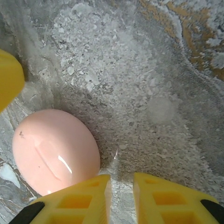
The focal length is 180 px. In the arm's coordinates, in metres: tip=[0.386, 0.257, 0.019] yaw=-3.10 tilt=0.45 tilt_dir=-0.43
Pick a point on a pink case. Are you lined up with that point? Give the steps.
Pink case: pixel (56, 151)
Spot straight below the gripper: (124, 177)
Error right in the image ≈ -0.022 m
Error up in the image ≈ 0.022 m
Image right, in the arm's axes = (cos(yaw), sin(yaw)) = (cos(-3.10), sin(-3.10)) = (-0.999, -0.042)
Image up, in the arm's axes = (-sin(yaw), cos(yaw)) = (0.042, -0.999)
Move = error right * image right + error up * image up = -0.022 * (-0.999, -0.042) + 0.022 * (0.042, -0.999) = (0.023, -0.021) m
Target = tip + move = (0.386, 0.257) + (0.023, -0.021) = (0.409, 0.236) m
Distance to move = sqrt(0.023^2 + (-0.021)^2) = 0.031 m
Lined up (within 0.02 m)? 0.031 >= 0.02, so no
